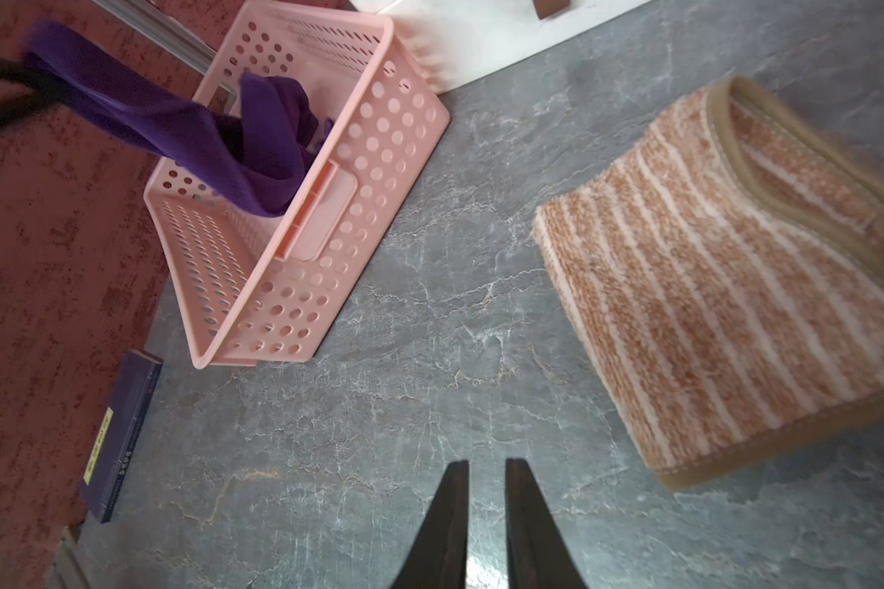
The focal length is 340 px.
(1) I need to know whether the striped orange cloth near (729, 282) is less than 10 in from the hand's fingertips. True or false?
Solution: true
